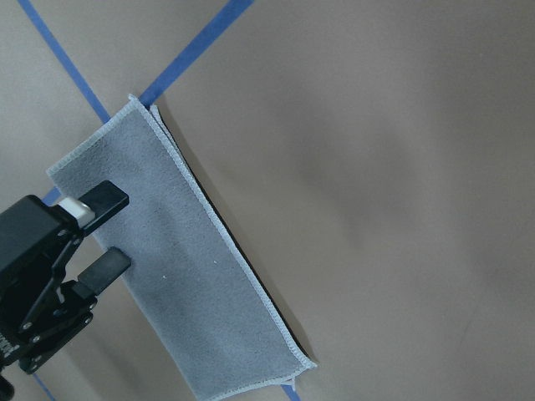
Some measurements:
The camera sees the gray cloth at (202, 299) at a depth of 32.3cm.
